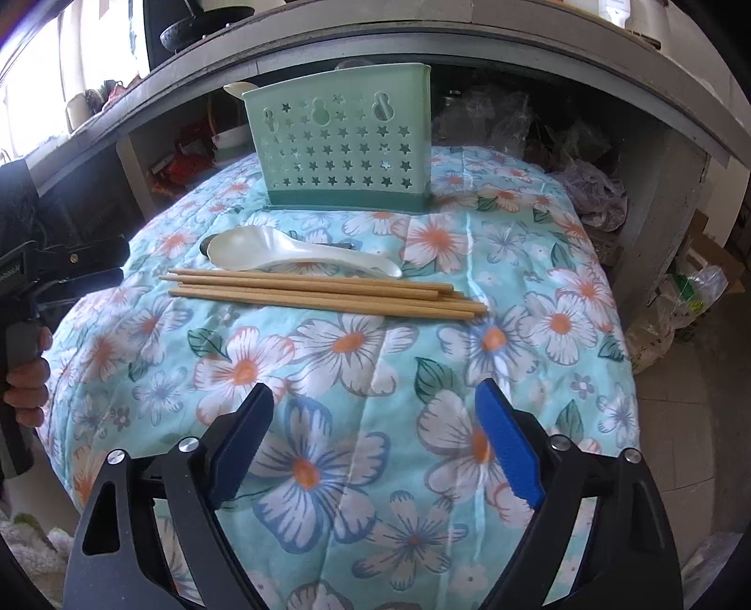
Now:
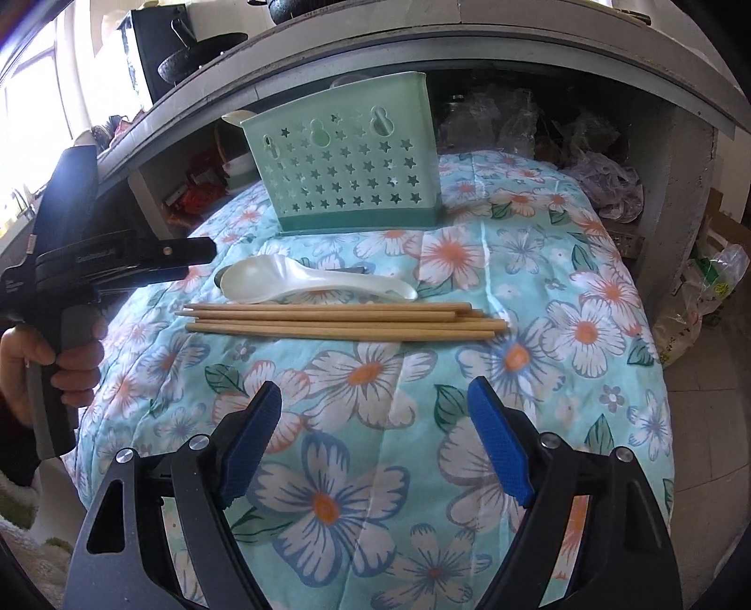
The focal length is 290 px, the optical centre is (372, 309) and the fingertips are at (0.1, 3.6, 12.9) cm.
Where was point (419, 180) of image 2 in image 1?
[412, 166]
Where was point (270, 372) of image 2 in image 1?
[254, 338]
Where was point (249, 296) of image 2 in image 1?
[235, 263]
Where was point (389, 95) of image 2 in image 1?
[393, 83]
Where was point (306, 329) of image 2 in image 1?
[291, 298]
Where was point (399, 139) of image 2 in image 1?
[398, 125]
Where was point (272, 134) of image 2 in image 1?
[272, 108]
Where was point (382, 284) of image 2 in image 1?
[368, 261]
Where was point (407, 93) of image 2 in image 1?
[412, 82]
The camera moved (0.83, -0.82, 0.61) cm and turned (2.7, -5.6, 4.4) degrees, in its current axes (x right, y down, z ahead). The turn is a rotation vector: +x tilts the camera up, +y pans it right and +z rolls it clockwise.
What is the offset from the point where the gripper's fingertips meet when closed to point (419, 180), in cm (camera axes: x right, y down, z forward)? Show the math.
Same point in image 1: (412, 166)
Lens distortion: too large to triangulate
Depth by eye ≈ 22.2 cm
Right of the camera ≈ 3.9 cm
Down from the camera ≈ -10.8 cm
From the fingertips = (right, down, depth) − fingertips = (3.9, -10.8, 22.2) − (0.1, 3.6, 12.9) = (3.8, -14.4, 9.3) cm
Between the fingers? no
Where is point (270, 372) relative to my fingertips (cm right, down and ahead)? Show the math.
Same point in image 1: (254, 338)
Lens distortion: small
With the camera's turn undone = (254, 338) rotated by (-2.7, 5.6, -4.4) degrees = (288, 358)
Parallax in x = 288 − 270 = 18 px
Pixels from centre = 288 − 372 = -84 px
Depth = (focal length × move right − pixels from centre × move ahead) / parallax = (290 × 0.83 − (-84) × 0.61) / 18 = (240.7 − (-51.24)) / 18 = 291.94 / 18 = 16.2 cm
Right of the camera ≈ -6.1 cm
Down from the camera ≈ 3.7 cm
From the fingertips = (right, down, depth) − fingertips = (-6.1, 3.7, 16.2) − (0.1, 3.6, 12.9) = (-6.2, 0.1, 3.3) cm
Between the fingers? no
